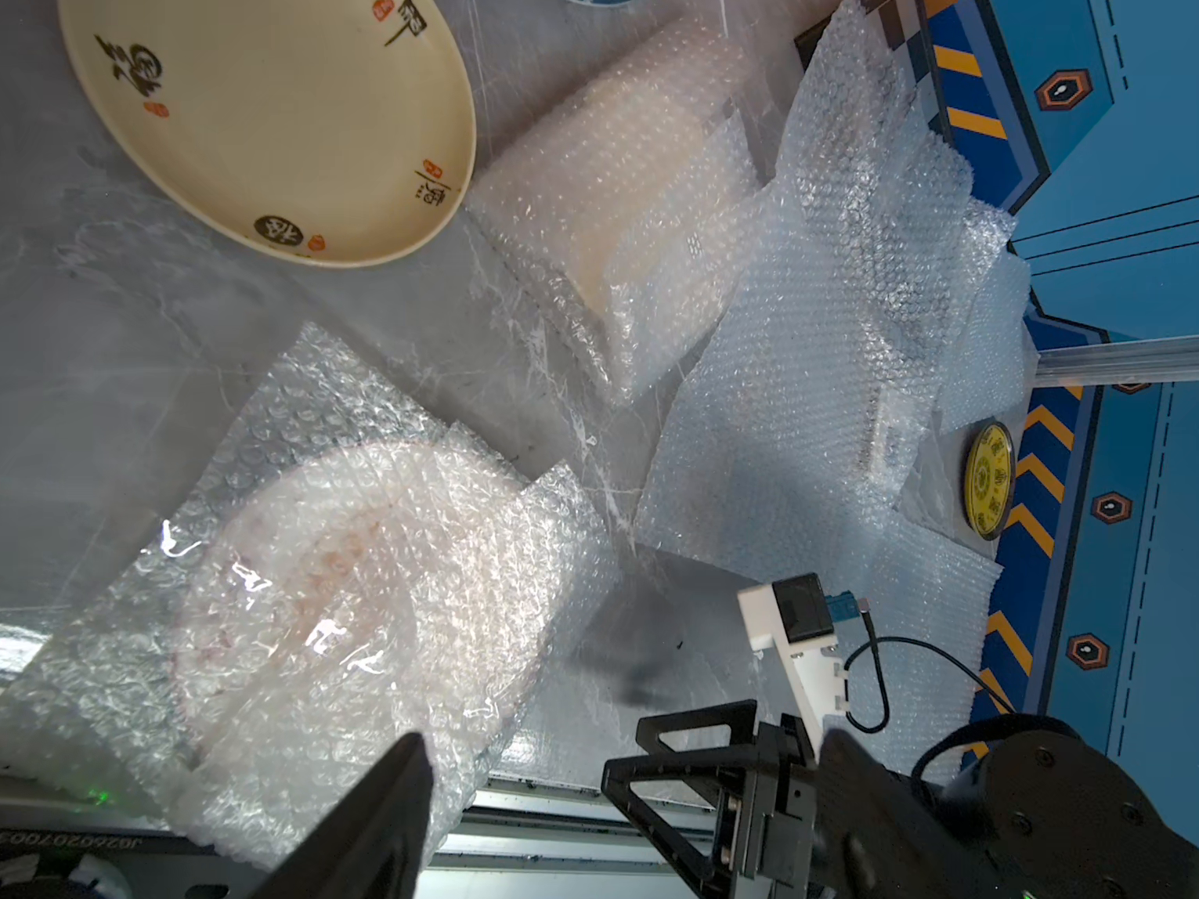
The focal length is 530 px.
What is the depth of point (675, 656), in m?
0.395
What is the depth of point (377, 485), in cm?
25.4
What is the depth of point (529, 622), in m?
0.286
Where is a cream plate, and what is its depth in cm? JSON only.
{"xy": [292, 112], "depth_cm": 23.6}
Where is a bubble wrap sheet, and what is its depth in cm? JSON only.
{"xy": [355, 592], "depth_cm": 23.9}
